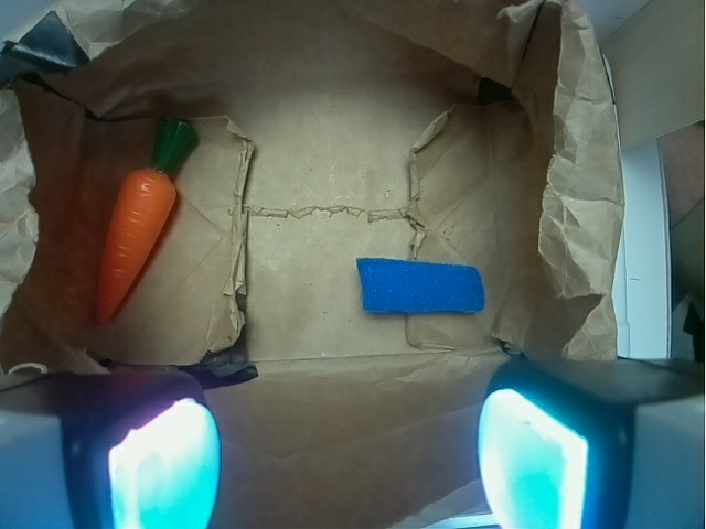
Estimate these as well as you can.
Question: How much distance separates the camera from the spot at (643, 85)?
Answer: Looks like 0.191 metres.

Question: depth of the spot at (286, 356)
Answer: The spot at (286, 356) sits about 0.225 metres away.

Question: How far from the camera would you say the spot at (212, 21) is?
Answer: Close to 0.176 metres.

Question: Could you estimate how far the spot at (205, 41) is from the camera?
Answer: I'd estimate 0.188 metres.

